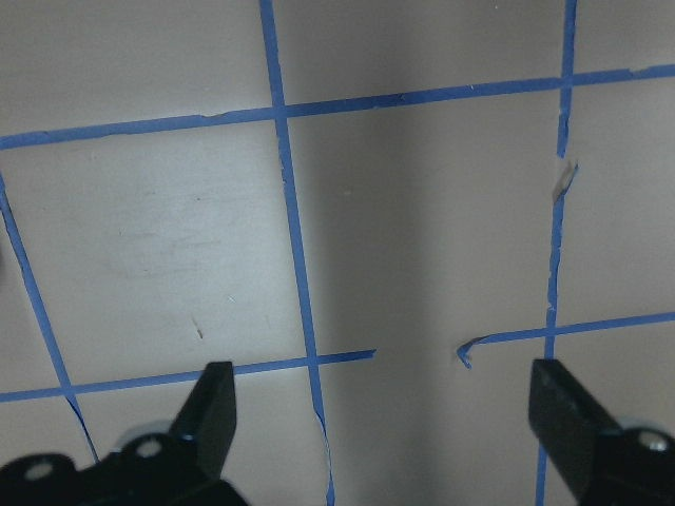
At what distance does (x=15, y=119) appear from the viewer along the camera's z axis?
0.386m

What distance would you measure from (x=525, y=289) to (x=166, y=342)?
344mm

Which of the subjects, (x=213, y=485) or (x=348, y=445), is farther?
(x=348, y=445)

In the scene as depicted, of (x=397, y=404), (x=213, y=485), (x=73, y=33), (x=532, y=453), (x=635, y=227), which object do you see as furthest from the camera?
(x=532, y=453)

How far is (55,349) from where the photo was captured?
1.500 feet

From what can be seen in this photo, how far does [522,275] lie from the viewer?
466 mm

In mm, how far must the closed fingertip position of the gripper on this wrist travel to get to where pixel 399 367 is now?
343

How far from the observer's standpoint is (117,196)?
0.413m

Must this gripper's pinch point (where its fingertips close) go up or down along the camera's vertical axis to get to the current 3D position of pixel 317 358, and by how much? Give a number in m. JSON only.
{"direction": "down", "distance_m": 0.066}

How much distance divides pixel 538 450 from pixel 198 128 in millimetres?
481

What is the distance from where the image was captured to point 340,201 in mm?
429

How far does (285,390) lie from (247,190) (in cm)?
20.5

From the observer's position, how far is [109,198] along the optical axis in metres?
0.413

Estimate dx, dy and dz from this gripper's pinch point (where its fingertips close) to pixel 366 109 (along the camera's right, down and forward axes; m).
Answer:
(0.005, -0.155, 0.245)

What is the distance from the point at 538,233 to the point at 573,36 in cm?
16.7

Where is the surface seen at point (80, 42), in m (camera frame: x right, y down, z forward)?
(-0.201, -0.158, 0.371)

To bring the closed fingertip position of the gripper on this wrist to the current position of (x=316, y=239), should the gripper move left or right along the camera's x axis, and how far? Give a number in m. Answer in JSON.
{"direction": "left", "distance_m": 0.037}

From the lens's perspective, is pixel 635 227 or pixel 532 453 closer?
pixel 635 227

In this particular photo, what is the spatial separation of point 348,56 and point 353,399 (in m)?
0.324

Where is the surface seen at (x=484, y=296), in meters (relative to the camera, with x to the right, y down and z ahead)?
(0.132, 0.043, 0.471)

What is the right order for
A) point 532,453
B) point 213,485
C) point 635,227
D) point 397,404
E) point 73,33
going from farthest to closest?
point 532,453
point 397,404
point 635,227
point 73,33
point 213,485

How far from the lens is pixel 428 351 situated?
487 millimetres

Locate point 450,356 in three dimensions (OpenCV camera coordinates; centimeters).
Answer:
(10.4, 10.5, 49.1)

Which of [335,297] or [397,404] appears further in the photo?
[397,404]

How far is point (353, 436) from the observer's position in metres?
0.517

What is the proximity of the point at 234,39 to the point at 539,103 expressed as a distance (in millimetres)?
253

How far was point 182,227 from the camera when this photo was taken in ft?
1.399
